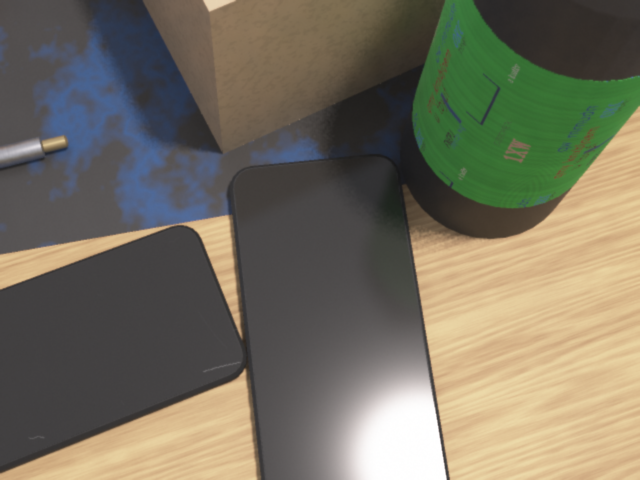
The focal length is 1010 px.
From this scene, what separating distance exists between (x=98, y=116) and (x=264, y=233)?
9.3 centimetres

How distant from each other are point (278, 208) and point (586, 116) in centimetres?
15.1

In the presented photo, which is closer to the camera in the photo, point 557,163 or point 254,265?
point 557,163

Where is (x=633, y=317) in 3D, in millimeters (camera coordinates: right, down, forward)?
(133, 33, 431)

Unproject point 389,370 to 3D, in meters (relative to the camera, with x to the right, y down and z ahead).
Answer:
(0.028, 0.053, 0.409)

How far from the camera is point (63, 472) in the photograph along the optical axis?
15.70 inches

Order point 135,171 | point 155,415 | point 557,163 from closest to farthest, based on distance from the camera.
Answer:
point 557,163 < point 155,415 < point 135,171

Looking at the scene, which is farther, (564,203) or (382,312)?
(564,203)

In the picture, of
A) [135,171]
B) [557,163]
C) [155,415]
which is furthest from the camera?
[135,171]

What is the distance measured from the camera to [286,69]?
397 millimetres

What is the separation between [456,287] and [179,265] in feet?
0.39

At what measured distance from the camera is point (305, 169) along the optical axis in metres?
0.43

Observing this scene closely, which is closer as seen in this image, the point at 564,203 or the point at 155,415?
the point at 155,415

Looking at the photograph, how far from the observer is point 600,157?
45.3 cm

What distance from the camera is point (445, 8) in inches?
13.29

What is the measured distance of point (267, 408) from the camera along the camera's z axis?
15.83 inches

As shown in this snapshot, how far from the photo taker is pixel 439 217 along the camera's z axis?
433 mm

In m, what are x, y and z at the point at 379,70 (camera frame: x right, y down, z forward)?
(0.026, -0.074, 0.444)

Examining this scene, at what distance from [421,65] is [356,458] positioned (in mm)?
180

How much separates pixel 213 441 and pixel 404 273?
10.4 cm

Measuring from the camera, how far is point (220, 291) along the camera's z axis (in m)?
0.42

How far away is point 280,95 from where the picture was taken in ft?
1.37

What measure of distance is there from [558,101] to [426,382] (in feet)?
0.47
